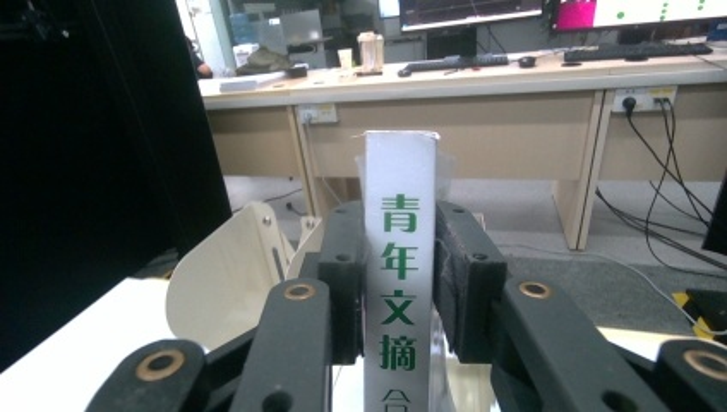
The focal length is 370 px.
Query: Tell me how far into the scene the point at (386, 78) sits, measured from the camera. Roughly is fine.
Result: 1.5m
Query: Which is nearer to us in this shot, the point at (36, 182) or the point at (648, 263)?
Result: the point at (36, 182)
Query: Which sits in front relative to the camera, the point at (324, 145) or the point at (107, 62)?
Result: the point at (107, 62)
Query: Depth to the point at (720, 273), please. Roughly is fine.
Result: 1.4m
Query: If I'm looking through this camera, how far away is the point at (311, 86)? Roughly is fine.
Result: 1.6m
